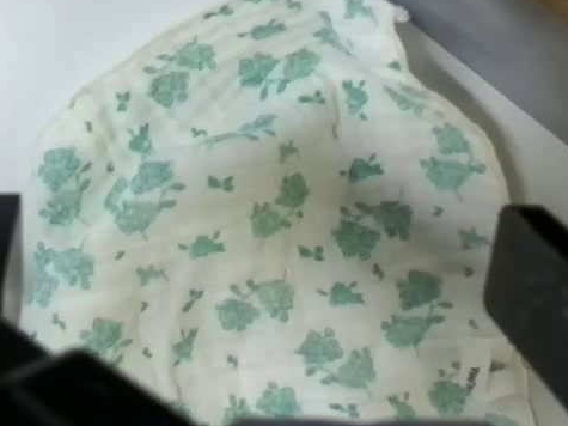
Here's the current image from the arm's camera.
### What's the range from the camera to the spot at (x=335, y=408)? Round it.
The camera is 12 in from the spot at (x=335, y=408).

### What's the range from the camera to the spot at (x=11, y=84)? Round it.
The camera is 11 in from the spot at (x=11, y=84).

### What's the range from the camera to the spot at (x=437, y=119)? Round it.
The camera is 12 in from the spot at (x=437, y=119).

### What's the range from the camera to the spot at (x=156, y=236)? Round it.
The camera is 11 in from the spot at (x=156, y=236).

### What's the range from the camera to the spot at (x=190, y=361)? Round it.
The camera is 12 in from the spot at (x=190, y=361).

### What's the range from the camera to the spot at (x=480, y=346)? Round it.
The camera is 13 in from the spot at (x=480, y=346).

